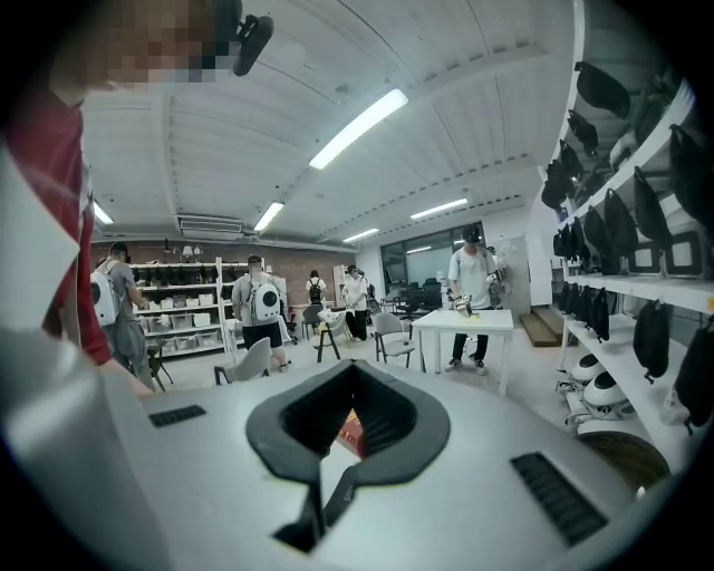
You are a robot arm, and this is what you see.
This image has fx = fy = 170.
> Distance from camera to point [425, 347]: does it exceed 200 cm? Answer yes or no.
yes
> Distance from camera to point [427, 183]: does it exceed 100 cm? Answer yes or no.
yes
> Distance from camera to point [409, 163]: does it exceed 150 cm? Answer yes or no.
yes
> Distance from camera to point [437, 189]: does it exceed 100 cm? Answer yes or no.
yes
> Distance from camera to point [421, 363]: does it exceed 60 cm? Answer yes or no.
yes
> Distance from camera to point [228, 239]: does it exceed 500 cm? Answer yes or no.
no
